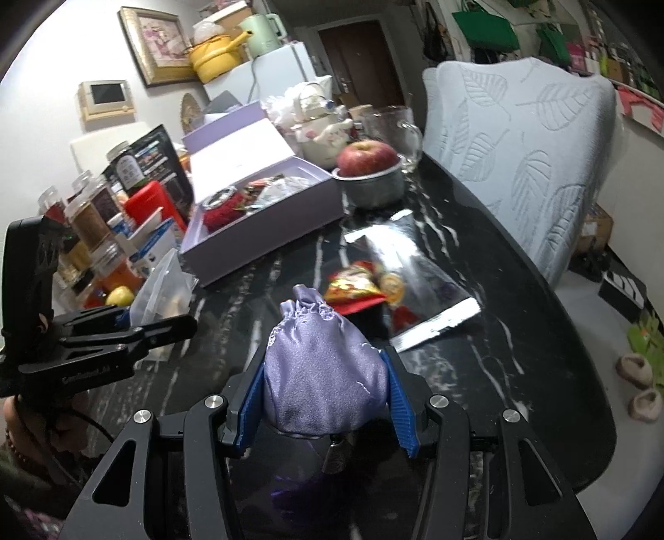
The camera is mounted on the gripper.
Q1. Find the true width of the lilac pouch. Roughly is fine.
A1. 5 cm

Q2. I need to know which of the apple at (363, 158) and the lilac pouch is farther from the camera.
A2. The apple

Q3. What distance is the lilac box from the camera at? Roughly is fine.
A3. 30 cm

